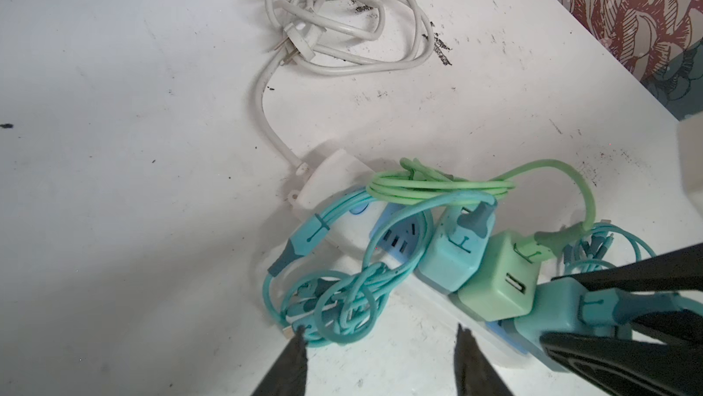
(1) Is the gripper going to be short of the white power strip at (341, 173) even after moving 10 inches in the direction it points?
Solution: Nope.
(2) Is the gripper going to be short of the teal plug at (452, 258) even after moving 0.9 inches in the direction it points?
Solution: Yep.
(3) How much do the fingers need to go left or right to get in line with the white power strip at (341, 173)? [inches] Round it.
Solution: Left: 1 inch.
(4) Should the jaws be shifted right to match up with the teal plug at (452, 258)?
Solution: Yep.
